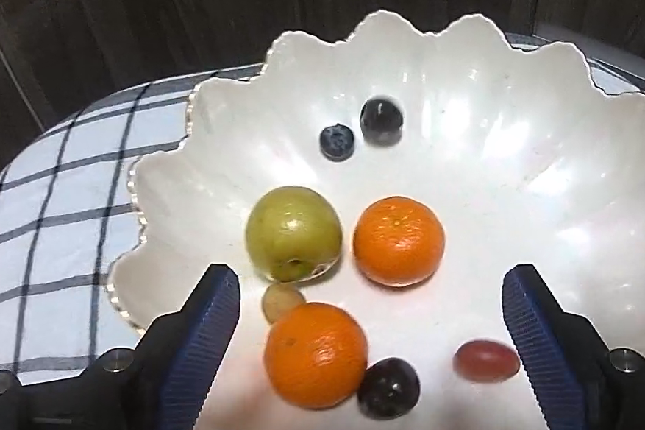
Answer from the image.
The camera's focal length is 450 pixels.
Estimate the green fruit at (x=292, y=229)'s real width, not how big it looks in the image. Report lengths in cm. 4.6 cm
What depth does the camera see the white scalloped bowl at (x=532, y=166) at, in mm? 269 mm
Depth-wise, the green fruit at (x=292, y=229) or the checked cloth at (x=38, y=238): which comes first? the green fruit
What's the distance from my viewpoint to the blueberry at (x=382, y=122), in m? 0.285 m
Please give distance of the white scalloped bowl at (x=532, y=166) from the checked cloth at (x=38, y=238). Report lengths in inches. 13.3 in
